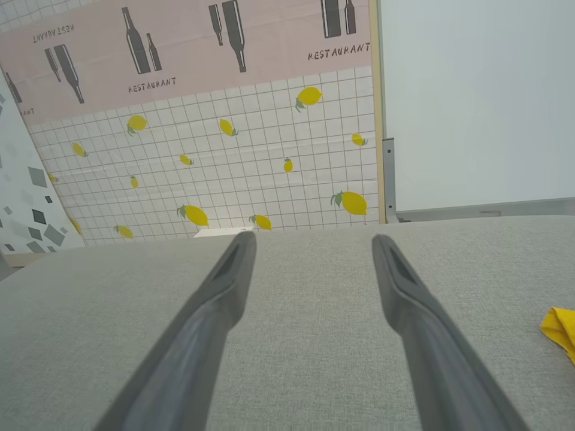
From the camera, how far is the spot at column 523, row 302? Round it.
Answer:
11 in
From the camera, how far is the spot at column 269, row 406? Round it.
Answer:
9 in
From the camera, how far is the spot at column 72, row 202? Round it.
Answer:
47 in
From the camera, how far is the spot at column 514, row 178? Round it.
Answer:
38 in
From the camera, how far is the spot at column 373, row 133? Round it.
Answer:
34 in
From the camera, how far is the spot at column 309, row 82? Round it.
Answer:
33 in
